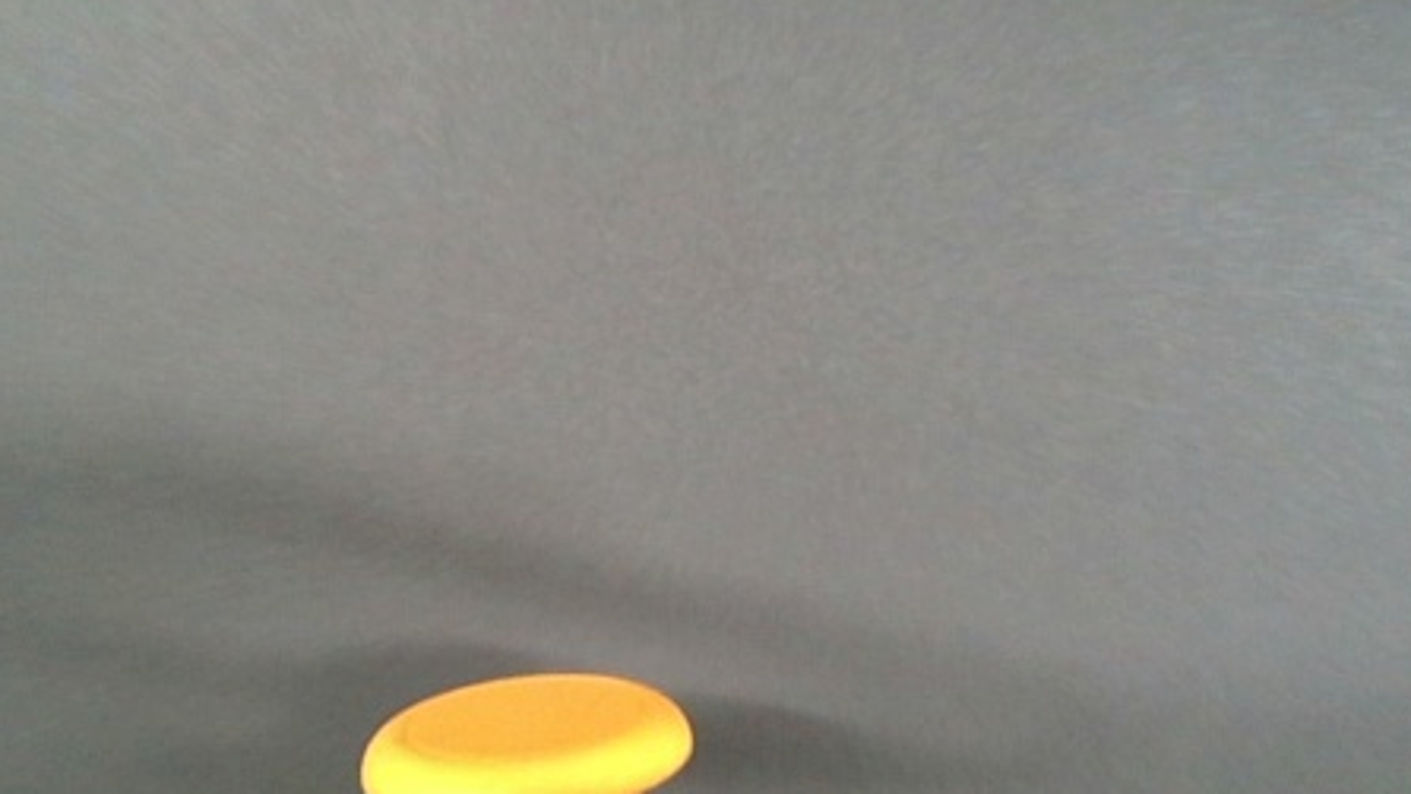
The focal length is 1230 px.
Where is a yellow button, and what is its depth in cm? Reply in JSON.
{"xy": [520, 770], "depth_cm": 14.3}
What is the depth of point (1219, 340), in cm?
18.5
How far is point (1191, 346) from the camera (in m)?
0.185
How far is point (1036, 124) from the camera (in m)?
0.184
